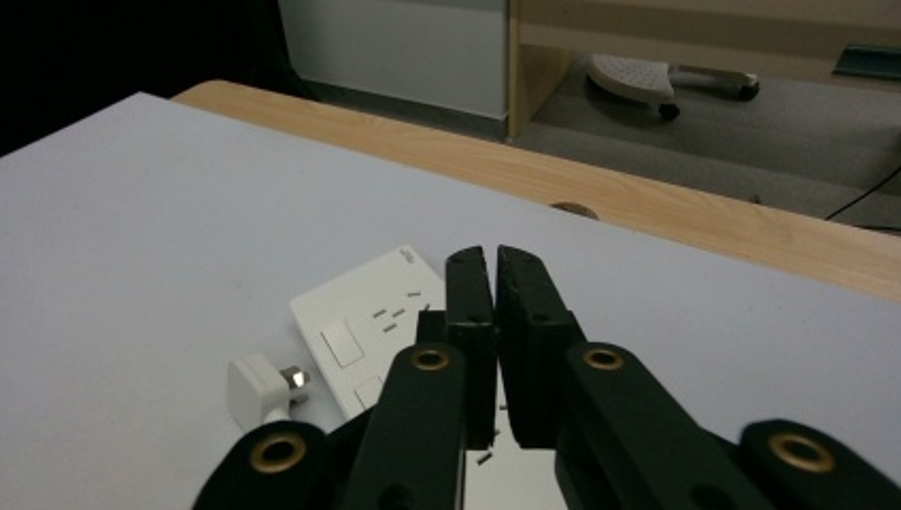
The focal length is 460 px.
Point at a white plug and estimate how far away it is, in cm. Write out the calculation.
Pixel: (264, 387)
Endpoints: (228, 393), (302, 393)
Size in pixels = 302 - 228 = 74 px
True size ≈ 3.8 cm
Distance from the camera = focal length * true size / size in pixels = 460 * 3.8 / 74 = 23.6 cm
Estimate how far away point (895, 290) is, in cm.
30.4
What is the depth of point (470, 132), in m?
1.63
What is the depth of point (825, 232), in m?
0.35
